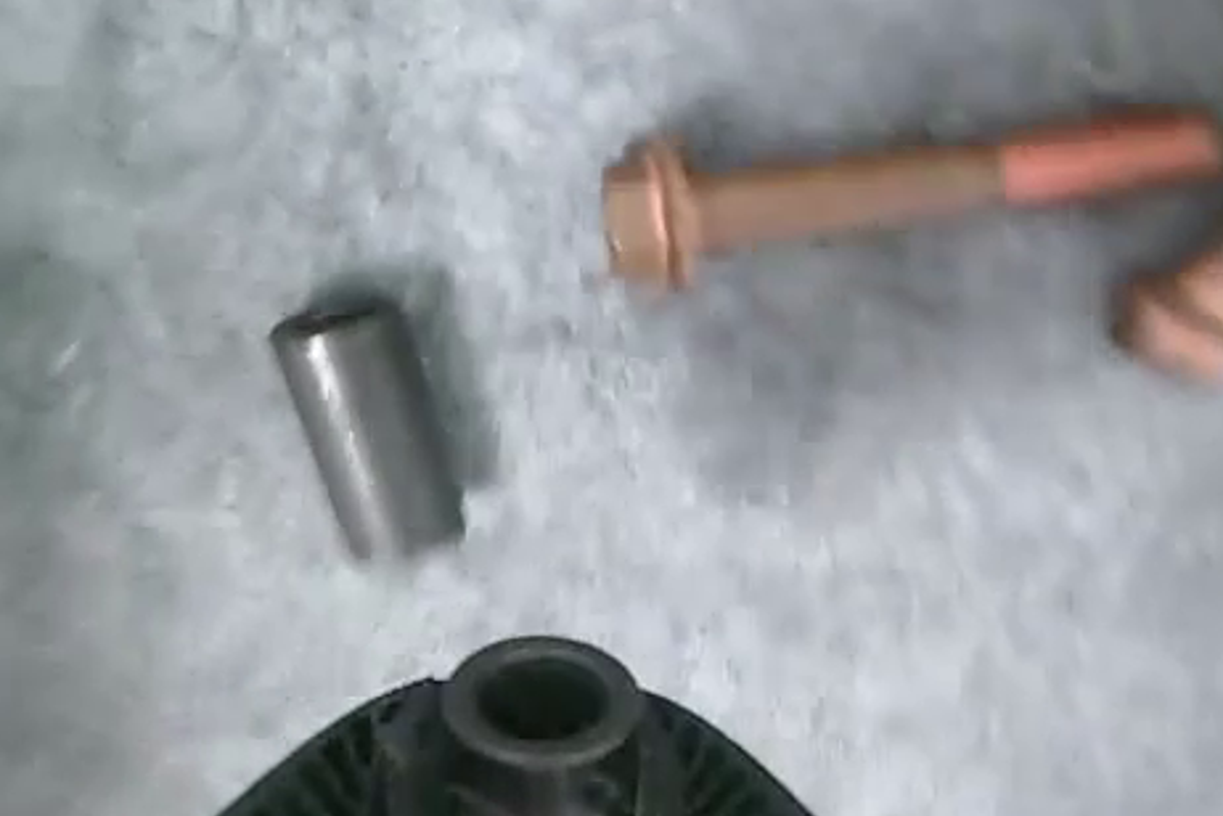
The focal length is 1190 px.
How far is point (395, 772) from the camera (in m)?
0.12
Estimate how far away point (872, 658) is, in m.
0.19
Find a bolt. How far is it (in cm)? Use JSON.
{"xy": [673, 215], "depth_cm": 14.1}
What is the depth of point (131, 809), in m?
0.21
